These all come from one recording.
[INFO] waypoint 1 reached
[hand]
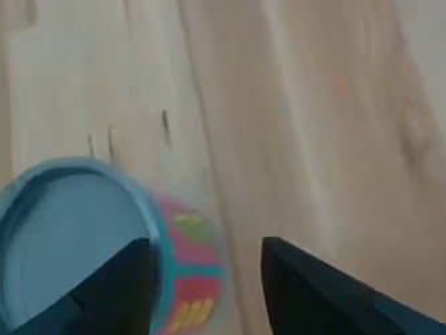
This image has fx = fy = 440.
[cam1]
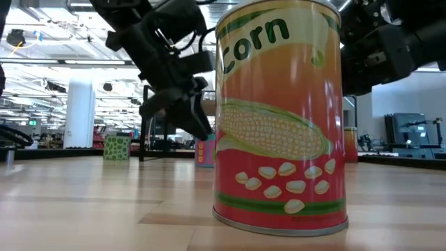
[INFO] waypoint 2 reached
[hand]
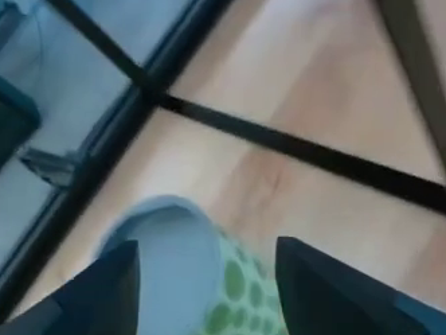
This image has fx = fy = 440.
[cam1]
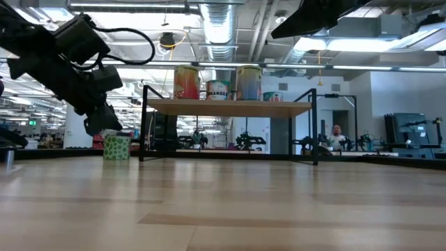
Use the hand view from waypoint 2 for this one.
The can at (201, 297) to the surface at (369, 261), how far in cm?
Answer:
The distance of the can at (201, 297) from the surface at (369, 261) is about 7.5 cm.
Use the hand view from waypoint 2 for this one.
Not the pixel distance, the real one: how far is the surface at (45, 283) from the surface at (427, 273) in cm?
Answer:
The surface at (45, 283) and the surface at (427, 273) sit about 22.9 cm from each other.
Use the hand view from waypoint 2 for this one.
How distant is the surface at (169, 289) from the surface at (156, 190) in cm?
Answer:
The distance separating the surface at (156, 190) and the surface at (169, 289) is roughly 12.5 cm.
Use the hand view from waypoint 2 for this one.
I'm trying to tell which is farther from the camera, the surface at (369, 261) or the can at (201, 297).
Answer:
Comparing how far the surface at (369, 261) and the can at (201, 297) are from the camera, the farther is the surface at (369, 261).
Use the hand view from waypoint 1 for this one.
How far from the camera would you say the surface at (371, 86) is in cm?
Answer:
The camera depth at the surface at (371, 86) is 16.3 cm.
